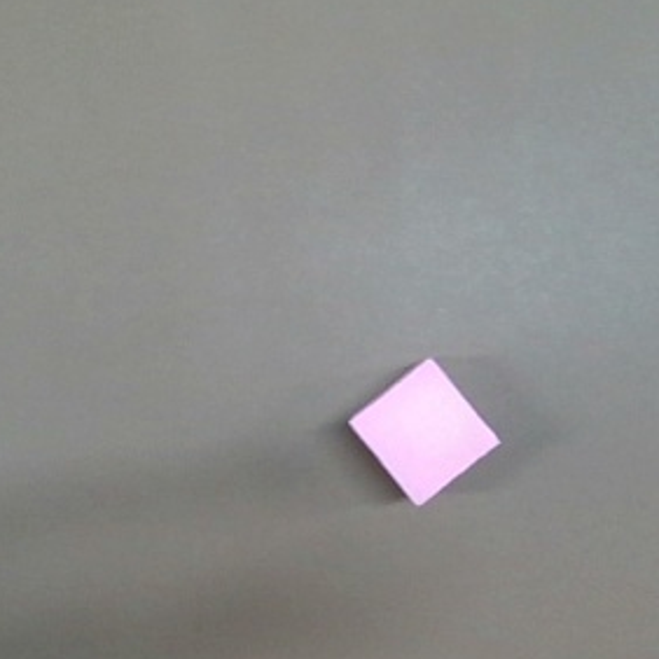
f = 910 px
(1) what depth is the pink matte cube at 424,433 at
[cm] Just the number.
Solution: 51.0
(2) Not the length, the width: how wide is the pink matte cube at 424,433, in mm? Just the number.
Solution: 58
